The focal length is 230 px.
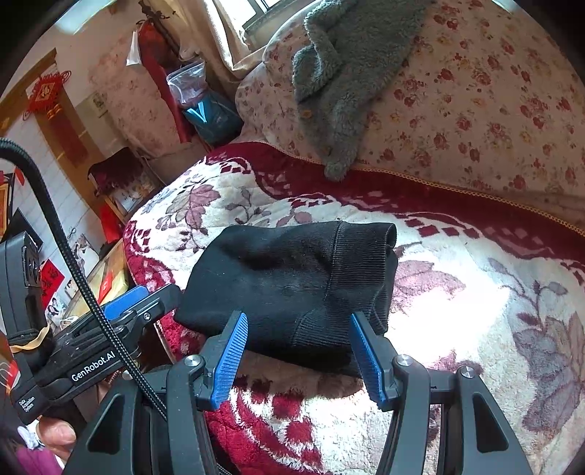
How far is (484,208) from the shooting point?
0.254 meters

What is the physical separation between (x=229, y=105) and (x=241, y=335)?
1118 mm

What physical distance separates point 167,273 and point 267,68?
0.696m

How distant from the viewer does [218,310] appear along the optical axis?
0.683ft

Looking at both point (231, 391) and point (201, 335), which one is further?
point (201, 335)

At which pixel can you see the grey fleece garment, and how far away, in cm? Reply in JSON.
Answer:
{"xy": [343, 73], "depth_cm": 35.0}

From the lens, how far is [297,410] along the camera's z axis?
17.0 centimetres

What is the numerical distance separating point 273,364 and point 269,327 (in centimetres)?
6.7

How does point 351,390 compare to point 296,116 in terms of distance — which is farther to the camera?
point 296,116

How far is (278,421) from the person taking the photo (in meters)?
0.169

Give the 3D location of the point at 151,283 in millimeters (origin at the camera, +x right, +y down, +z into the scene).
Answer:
(-318, 56, 430)

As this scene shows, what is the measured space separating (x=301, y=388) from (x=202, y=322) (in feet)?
0.376

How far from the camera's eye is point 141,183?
1.148 meters

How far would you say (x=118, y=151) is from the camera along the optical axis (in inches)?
40.26

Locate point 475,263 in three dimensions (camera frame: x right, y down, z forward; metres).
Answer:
(0.207, 0.006, 0.197)

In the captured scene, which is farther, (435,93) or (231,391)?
(435,93)

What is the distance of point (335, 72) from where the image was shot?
362mm

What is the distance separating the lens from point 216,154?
2.221 ft
